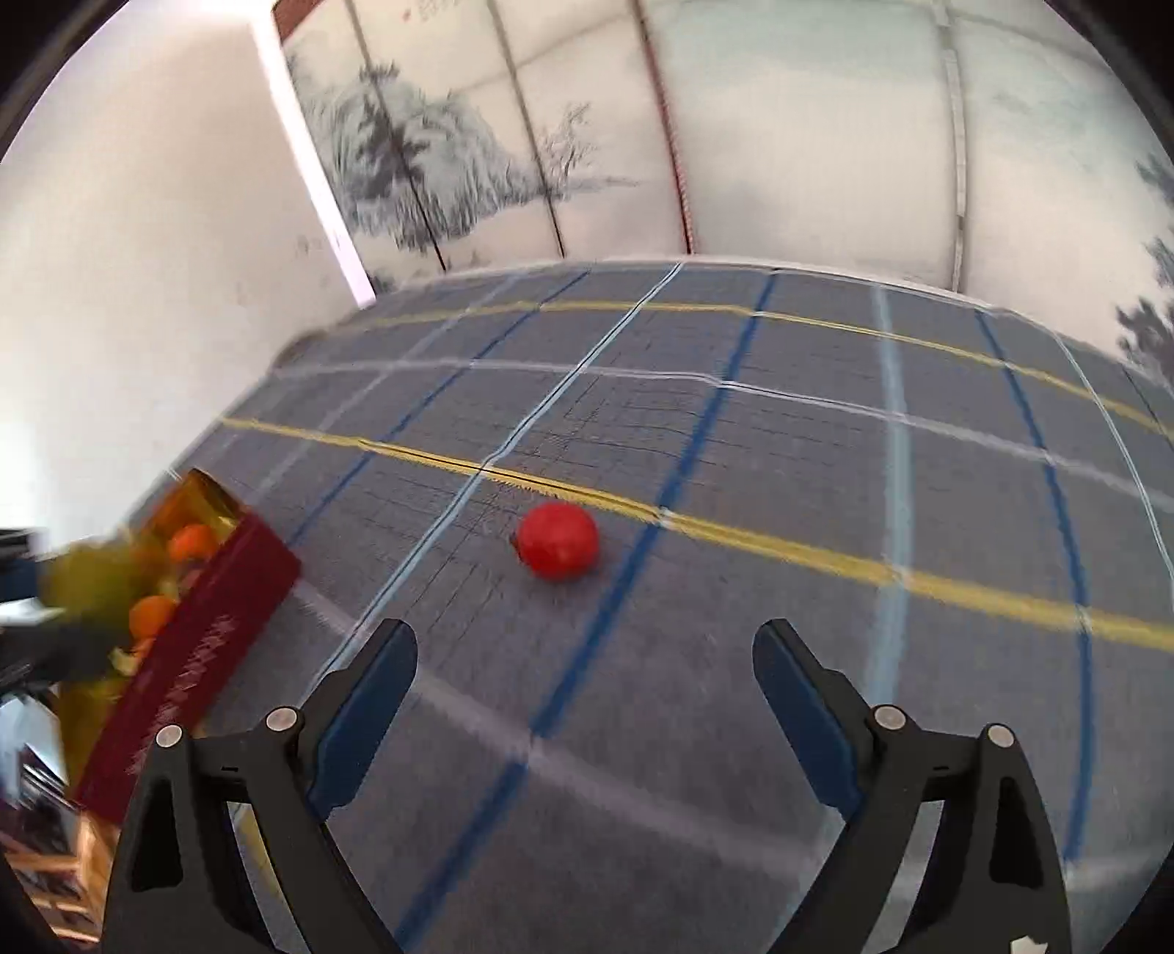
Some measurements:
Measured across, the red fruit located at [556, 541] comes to 0.03 m.
